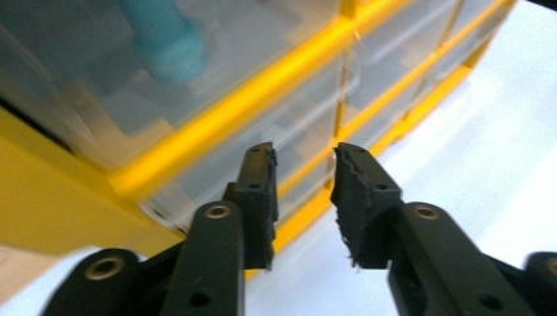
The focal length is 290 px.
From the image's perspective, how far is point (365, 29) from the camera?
0.133 metres

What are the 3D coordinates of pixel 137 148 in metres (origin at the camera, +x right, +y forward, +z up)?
(-0.049, 0.100, 0.004)

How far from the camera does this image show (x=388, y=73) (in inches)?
7.89

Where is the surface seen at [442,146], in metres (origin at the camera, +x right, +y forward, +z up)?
(0.190, 0.330, 0.013)

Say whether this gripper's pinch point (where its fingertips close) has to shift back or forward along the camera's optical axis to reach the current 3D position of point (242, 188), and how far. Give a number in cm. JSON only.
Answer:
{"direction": "back", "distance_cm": 3.6}

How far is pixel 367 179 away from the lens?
82 millimetres

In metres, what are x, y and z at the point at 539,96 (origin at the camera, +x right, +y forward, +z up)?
(0.322, 0.350, 0.076)

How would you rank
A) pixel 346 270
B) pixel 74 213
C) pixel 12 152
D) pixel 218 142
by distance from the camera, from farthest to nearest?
pixel 346 270 > pixel 218 142 > pixel 74 213 > pixel 12 152

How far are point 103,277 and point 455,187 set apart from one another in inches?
13.20

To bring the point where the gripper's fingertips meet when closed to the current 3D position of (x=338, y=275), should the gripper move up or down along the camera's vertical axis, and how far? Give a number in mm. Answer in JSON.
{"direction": "down", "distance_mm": 105}

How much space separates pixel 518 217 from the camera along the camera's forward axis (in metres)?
0.284

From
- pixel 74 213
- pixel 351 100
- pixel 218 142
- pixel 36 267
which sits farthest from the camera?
pixel 36 267

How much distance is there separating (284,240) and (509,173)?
0.255 meters

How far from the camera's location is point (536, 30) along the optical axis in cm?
40.3

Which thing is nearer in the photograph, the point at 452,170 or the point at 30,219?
the point at 30,219

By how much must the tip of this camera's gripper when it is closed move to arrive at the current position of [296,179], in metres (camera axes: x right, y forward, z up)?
(0.003, 0.087, -0.008)

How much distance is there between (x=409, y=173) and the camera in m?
0.318

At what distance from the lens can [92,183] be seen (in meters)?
0.082

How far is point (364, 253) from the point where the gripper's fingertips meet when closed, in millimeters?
39

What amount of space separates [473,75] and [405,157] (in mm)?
164

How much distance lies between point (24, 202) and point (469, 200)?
0.349 m

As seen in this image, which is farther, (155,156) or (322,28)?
(322,28)

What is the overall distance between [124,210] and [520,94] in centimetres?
45.1

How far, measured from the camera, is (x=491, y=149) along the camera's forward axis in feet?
1.057

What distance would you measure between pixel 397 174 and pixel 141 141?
0.284m

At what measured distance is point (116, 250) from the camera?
6.4 centimetres

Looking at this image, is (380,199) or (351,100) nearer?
(380,199)
